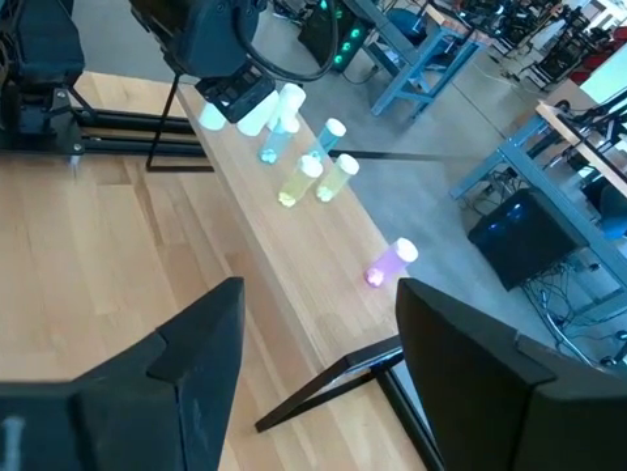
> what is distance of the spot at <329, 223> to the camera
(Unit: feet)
about 1.7 feet
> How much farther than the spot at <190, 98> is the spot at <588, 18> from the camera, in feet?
about 14.1 feet
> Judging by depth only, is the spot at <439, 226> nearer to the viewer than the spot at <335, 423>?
nope
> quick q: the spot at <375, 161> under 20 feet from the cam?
yep
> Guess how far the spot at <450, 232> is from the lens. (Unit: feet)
about 10.0 feet
